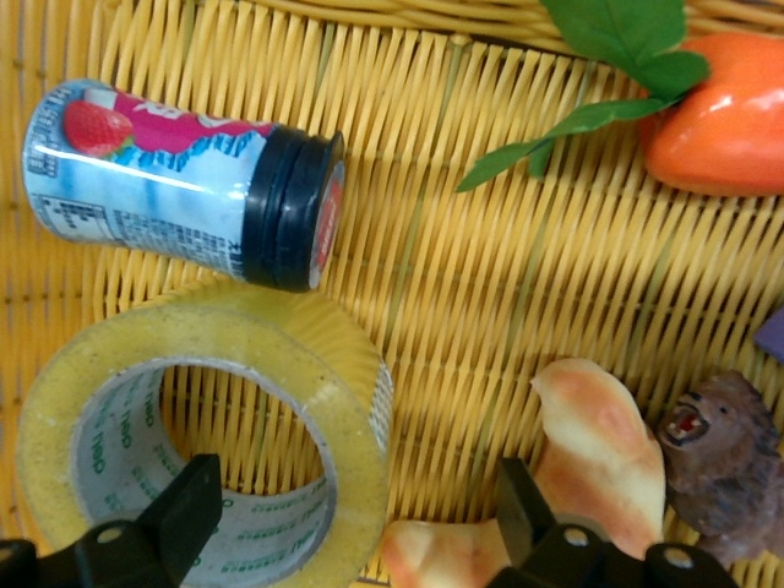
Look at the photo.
Q: How much approach distance remains between the fingertips and the tray seen at <513, 282> (cm)?
A: 1.3
Q: Need to align with the tray seen at <513, 282>: what's my horizontal and vertical correction (cm)?
A: right 5.3, up 6.3
Q: Needed: the hand-frame displacement taking the fingertips to the croissant toy seen at <600, 455>. Measure in cm.
A: right 7.8, up 0.9, back 1.0
